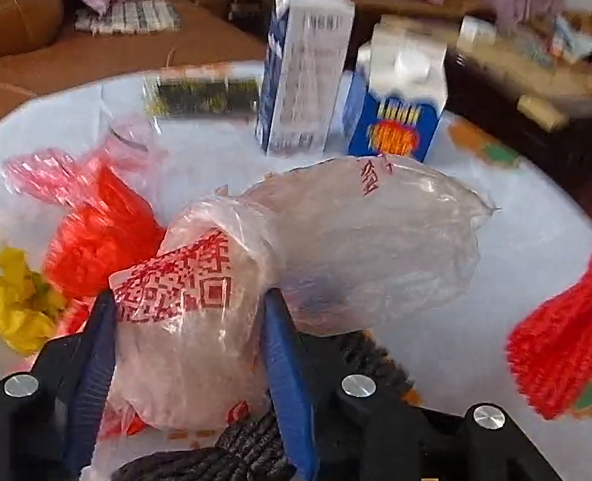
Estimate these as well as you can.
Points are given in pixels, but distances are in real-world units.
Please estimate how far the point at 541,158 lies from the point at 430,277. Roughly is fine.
52 in
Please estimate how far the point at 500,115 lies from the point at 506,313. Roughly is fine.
49 in
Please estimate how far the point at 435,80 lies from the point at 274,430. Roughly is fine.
12 in
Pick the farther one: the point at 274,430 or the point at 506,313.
the point at 506,313
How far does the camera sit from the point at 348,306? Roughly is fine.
7 in
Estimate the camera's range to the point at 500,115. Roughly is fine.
52 in
